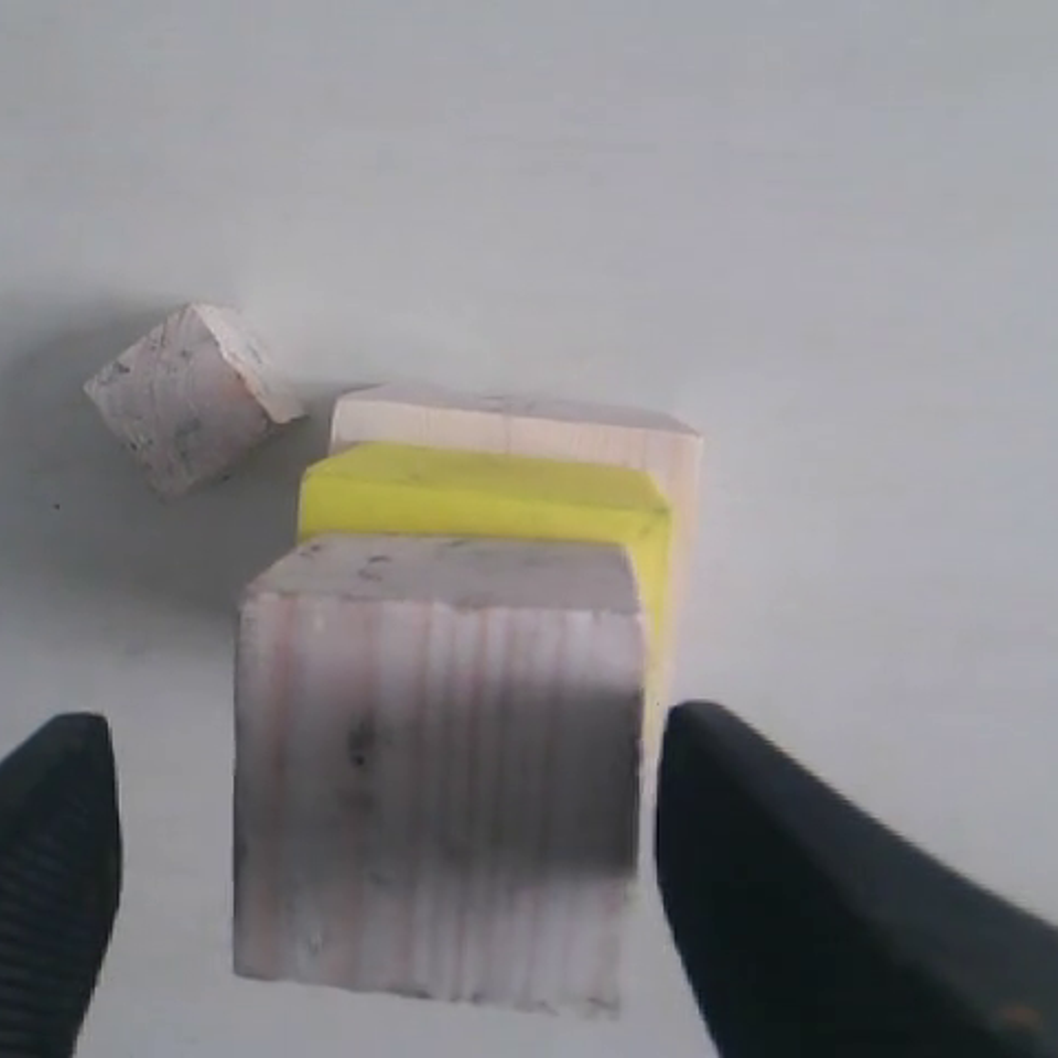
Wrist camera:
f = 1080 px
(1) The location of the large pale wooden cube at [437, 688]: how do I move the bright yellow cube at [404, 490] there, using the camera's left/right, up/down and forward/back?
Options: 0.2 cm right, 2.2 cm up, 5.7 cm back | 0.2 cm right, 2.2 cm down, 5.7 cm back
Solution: 0.2 cm right, 2.2 cm down, 5.7 cm back
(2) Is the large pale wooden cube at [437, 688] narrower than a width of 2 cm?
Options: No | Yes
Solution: No
